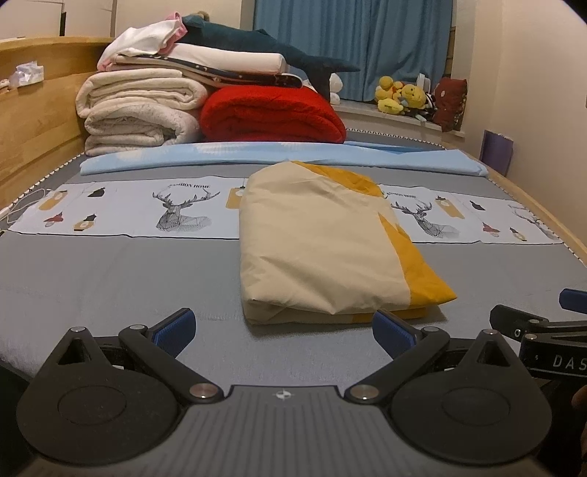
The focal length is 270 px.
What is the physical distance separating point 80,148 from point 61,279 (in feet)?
3.111

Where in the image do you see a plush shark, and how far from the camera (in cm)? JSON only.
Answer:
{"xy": [264, 44], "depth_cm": 96.1}

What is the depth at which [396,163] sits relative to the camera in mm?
1006

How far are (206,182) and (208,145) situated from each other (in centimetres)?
26.4

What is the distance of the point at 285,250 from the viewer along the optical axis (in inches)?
14.59

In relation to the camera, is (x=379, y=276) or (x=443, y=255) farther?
(x=443, y=255)

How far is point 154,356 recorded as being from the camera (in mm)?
73

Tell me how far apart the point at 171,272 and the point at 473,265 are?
0.608m

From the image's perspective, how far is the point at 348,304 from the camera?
1.107 ft

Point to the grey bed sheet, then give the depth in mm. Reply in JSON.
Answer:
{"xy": [110, 279], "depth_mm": 398}

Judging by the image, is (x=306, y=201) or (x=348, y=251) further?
(x=306, y=201)

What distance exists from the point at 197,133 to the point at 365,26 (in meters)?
1.740

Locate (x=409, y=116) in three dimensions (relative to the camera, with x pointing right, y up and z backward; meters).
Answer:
(0.802, 0.840, -1.513)

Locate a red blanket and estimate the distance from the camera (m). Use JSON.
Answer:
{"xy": [271, 114], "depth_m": 0.938}

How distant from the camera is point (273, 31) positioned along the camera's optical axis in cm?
163.4

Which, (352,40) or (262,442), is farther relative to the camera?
(352,40)

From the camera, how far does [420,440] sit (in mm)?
40

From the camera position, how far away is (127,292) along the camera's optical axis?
38.0 centimetres

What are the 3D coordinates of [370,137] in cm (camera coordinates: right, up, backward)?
(45.7, 58.9, -136.6)

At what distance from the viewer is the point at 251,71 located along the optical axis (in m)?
0.935

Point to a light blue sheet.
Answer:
(278, 158)
